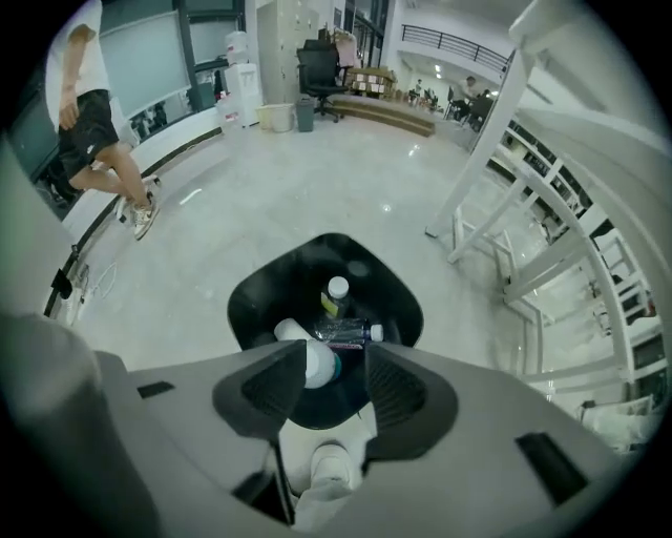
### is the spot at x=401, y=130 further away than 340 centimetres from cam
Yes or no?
No

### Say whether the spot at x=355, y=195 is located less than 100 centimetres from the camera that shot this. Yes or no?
Yes

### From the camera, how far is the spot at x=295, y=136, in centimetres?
124.1 centimetres

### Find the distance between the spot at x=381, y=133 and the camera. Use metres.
1.441 metres

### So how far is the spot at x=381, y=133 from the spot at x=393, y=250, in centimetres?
170.5 centimetres

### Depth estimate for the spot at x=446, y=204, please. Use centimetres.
50.1 centimetres

